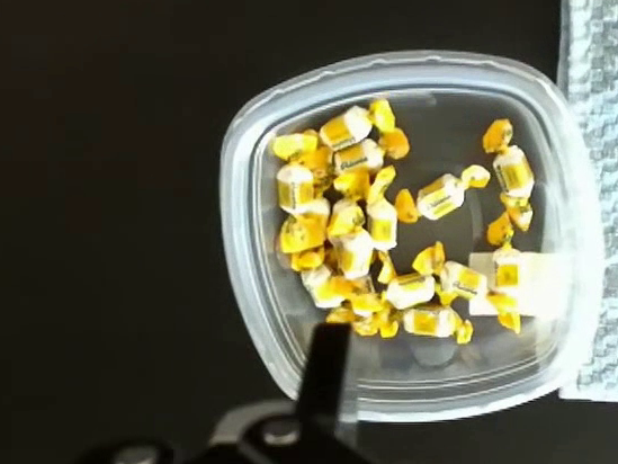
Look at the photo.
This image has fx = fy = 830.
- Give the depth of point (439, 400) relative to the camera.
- 42.2 centimeters
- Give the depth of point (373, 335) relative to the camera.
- 44.3 centimeters
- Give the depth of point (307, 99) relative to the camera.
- 37.2 centimeters
